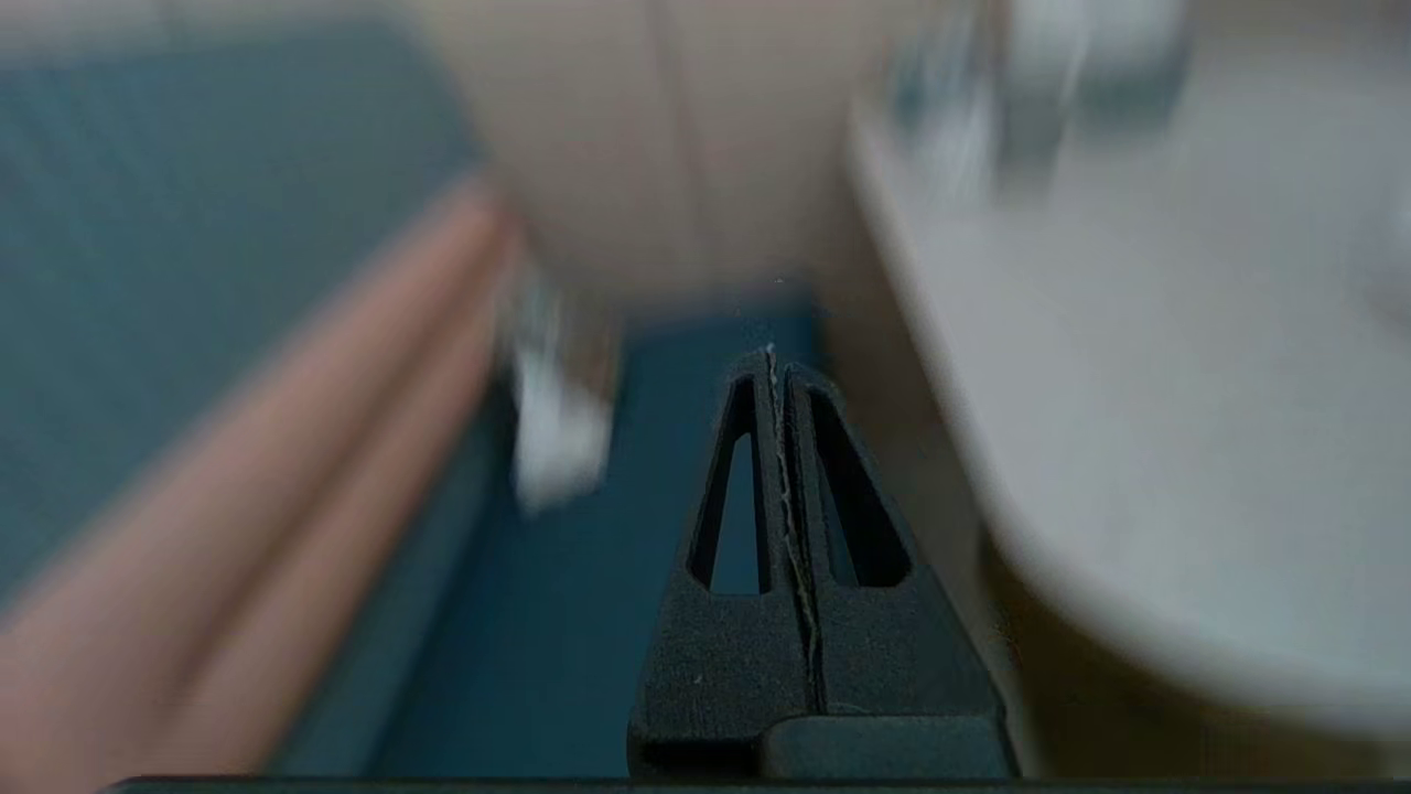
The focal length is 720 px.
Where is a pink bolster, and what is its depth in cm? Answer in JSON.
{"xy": [255, 495], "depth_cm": 63.9}
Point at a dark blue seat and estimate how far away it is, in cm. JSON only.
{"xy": [618, 617], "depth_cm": 84.8}
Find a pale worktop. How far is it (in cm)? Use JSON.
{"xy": [1159, 441], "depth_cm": 43.2}
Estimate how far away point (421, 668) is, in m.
0.86
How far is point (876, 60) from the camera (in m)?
1.30
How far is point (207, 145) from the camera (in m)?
0.72
